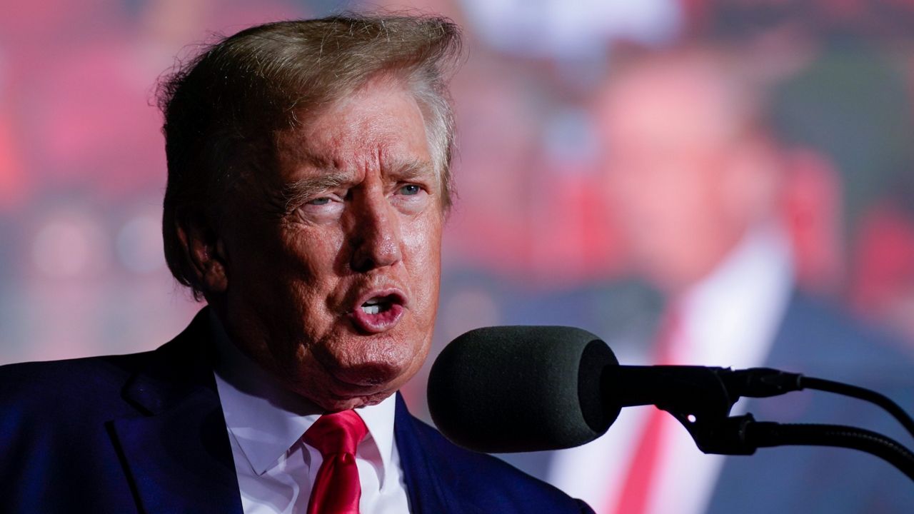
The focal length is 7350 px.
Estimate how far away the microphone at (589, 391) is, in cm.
456.2
